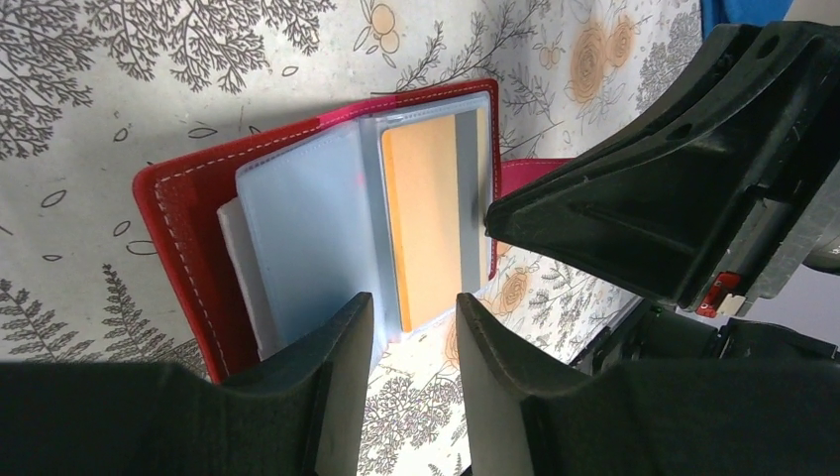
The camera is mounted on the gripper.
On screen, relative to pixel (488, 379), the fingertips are higher.
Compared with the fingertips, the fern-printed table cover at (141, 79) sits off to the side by 0.069 m to the left.
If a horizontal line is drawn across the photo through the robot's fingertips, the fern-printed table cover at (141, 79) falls above it.
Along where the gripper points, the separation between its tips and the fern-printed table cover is 0.018 m.
